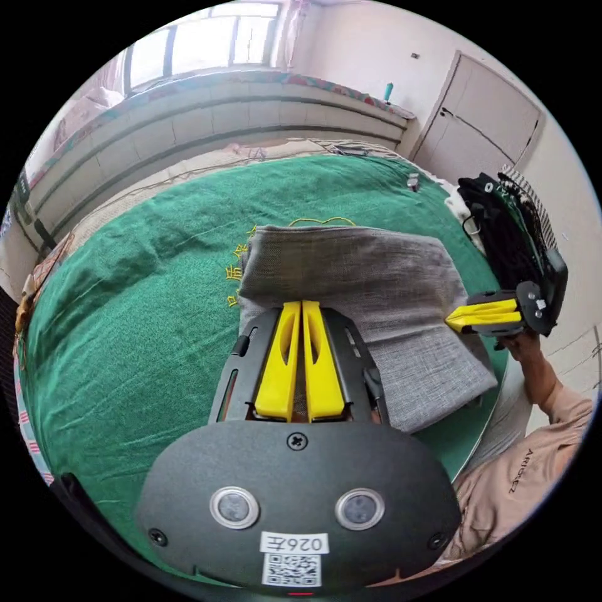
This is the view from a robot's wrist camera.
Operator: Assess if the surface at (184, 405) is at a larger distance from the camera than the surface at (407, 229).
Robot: No.
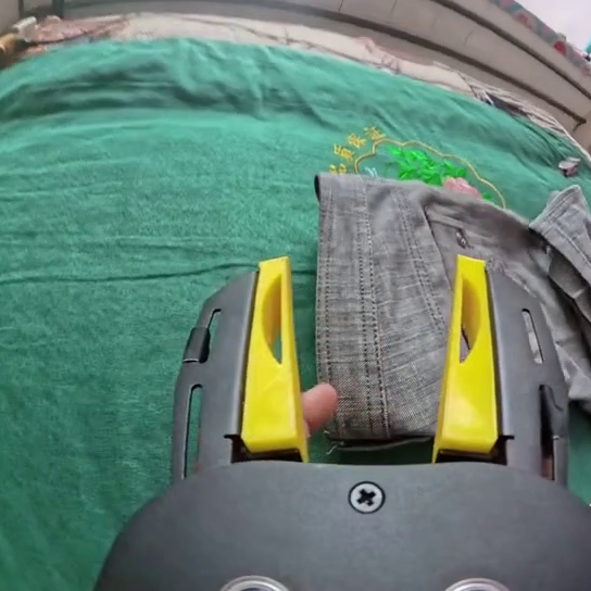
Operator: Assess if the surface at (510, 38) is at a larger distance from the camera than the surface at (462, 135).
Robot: Yes.
